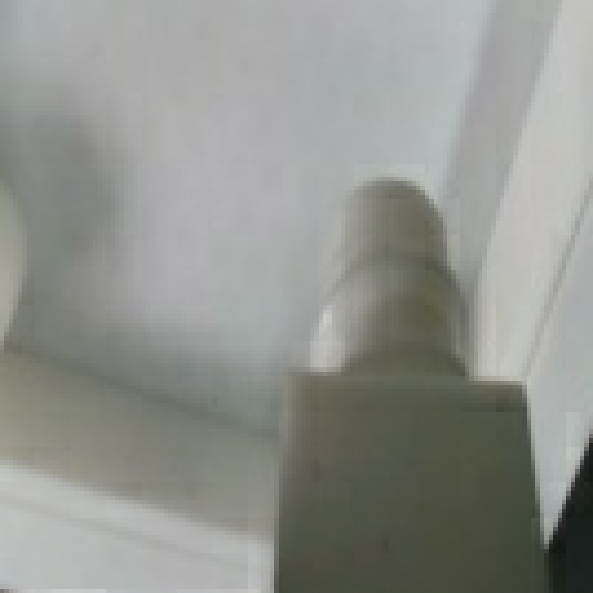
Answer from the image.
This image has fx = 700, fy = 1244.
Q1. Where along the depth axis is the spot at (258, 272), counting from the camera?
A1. 7.6 in

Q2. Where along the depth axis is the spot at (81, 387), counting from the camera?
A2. 7.8 in

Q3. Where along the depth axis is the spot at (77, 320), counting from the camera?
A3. 7.8 in

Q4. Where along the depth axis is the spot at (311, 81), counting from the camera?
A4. 6.8 in

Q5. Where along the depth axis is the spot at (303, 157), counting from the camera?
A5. 7.1 in

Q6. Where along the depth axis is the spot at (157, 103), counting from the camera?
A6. 6.9 in

